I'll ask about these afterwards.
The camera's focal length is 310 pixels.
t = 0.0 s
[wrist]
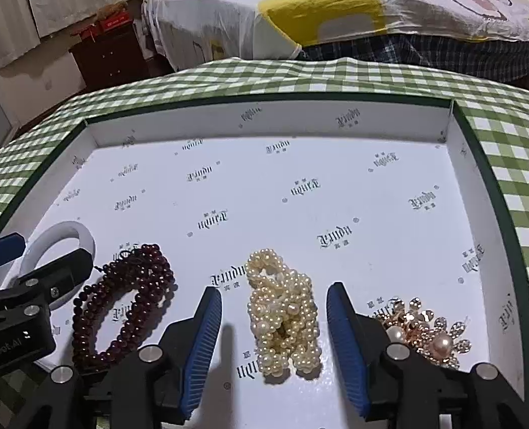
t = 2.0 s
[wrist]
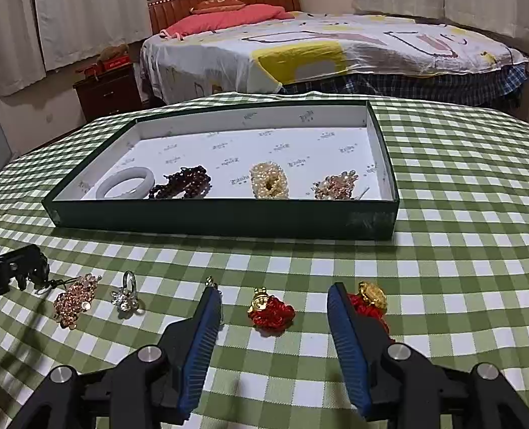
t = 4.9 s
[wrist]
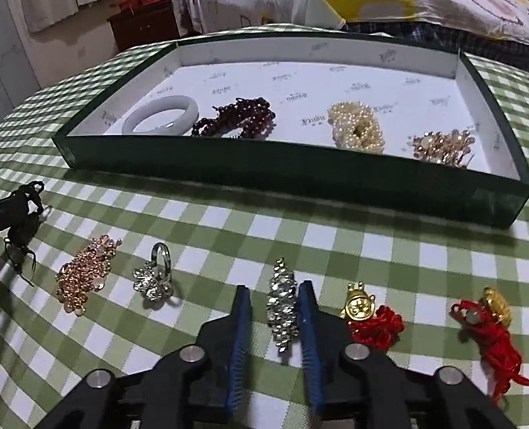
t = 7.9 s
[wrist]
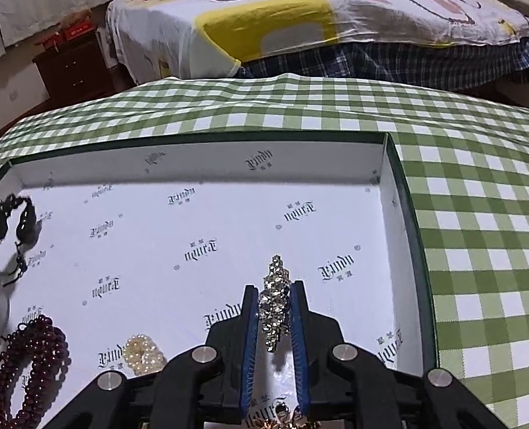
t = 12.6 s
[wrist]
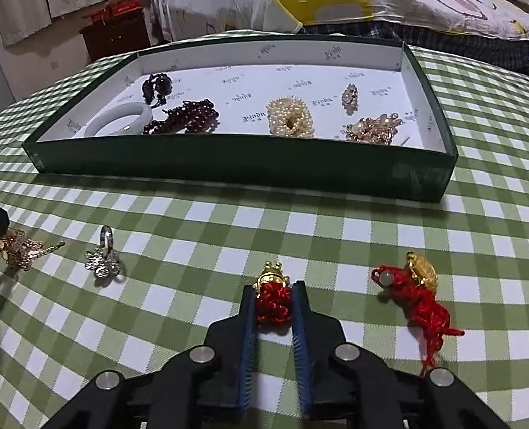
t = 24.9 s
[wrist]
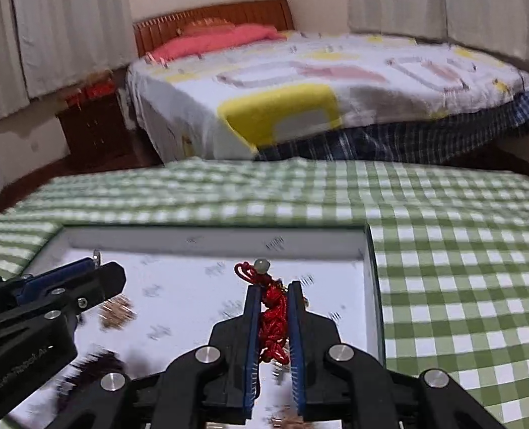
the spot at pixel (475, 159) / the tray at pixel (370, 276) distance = 989 millimetres
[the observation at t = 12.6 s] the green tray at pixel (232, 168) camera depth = 176 millimetres
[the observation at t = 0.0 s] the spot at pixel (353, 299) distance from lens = 133 millimetres
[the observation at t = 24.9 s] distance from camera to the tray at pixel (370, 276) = 202 millimetres
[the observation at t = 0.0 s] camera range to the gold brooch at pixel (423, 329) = 101 millimetres
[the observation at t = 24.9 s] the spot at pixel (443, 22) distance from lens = 1194 millimetres
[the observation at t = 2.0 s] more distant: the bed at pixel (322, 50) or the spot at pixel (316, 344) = the bed at pixel (322, 50)
